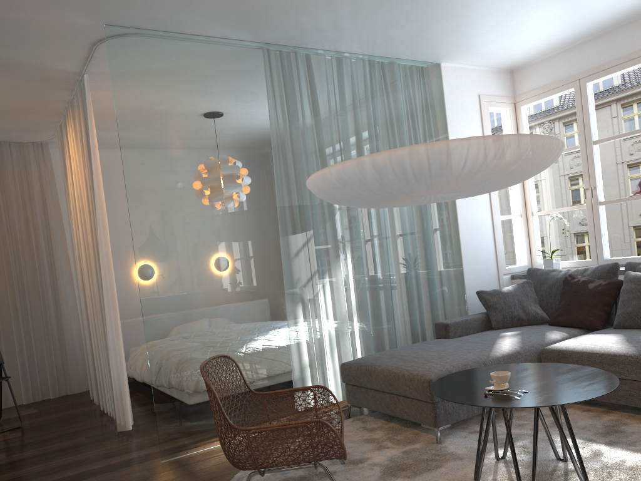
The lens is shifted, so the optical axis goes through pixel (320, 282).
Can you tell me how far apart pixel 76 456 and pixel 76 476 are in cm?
48

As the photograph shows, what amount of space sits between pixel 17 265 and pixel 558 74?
5.67 meters

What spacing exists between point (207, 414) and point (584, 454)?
229cm

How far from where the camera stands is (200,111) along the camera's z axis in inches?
148

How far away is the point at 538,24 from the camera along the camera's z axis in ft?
14.1

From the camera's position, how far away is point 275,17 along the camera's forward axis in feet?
12.0

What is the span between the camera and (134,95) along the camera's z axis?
3.54 metres

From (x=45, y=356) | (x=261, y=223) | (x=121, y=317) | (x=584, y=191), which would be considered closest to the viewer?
(x=261, y=223)

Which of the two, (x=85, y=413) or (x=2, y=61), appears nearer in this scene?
(x=2, y=61)

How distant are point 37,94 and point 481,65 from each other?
3.89 meters

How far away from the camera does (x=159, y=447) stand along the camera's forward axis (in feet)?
12.7

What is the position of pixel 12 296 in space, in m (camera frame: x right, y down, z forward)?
(-3.17, 0.15, 5.70)

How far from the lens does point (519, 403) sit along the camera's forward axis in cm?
232

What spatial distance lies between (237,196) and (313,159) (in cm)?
71

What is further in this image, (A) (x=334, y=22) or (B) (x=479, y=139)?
(A) (x=334, y=22)

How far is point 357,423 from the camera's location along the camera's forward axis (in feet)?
12.6

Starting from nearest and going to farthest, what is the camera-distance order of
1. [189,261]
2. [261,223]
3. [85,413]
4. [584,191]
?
1. [189,261]
2. [261,223]
3. [584,191]
4. [85,413]

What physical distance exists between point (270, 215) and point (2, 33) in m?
2.01

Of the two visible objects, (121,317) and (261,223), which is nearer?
(261,223)

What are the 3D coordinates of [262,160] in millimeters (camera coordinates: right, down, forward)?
(-418, -877, 3997)

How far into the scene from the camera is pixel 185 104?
3.71 meters

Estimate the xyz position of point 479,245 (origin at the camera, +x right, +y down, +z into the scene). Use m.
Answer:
(1.48, -0.34, 5.14)

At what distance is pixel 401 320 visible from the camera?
4.62 metres
